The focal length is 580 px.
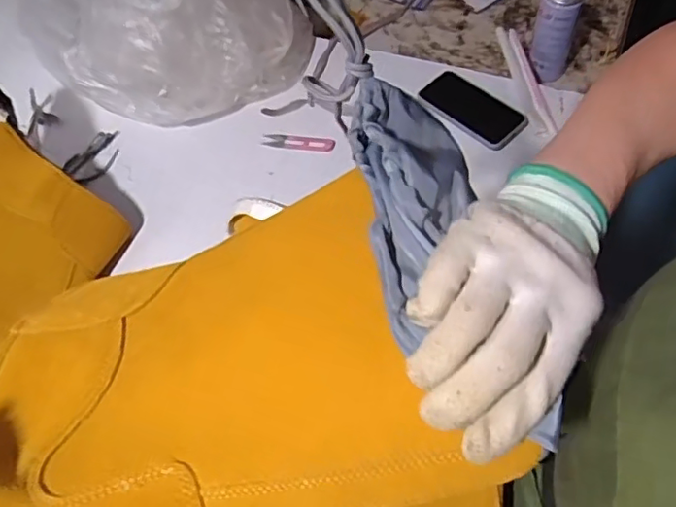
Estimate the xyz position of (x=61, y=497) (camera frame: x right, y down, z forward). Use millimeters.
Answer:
(-120, 107, 281)

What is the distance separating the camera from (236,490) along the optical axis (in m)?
0.274

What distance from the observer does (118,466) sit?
0.289 metres

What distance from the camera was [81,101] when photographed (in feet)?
3.026

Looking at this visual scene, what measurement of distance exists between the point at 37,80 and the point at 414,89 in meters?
0.594

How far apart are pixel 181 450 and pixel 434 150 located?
0.207 m

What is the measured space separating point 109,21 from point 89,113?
0.607 ft

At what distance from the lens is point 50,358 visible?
1.113 feet

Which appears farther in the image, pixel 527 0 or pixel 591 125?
pixel 527 0

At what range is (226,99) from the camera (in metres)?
0.863

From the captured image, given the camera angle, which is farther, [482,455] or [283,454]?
[283,454]

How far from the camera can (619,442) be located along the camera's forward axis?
275mm

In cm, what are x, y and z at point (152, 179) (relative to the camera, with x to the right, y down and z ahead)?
(-25.3, -10.6, 83.3)

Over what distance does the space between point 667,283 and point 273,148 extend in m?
0.634

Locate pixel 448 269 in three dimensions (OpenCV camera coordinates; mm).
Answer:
(49, 6, 250)

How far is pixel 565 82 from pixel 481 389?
2.834 feet

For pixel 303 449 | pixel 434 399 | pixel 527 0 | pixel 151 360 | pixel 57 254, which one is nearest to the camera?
pixel 434 399

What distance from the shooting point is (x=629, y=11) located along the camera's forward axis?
1.004 m

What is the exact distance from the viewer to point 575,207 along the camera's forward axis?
0.961 ft

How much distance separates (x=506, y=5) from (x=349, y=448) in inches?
39.60

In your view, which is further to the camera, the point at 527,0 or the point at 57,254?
the point at 527,0

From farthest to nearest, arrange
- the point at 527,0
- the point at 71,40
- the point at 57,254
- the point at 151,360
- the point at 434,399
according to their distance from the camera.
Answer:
the point at 527,0 → the point at 71,40 → the point at 57,254 → the point at 151,360 → the point at 434,399

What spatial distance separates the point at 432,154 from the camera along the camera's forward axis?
33.3 centimetres
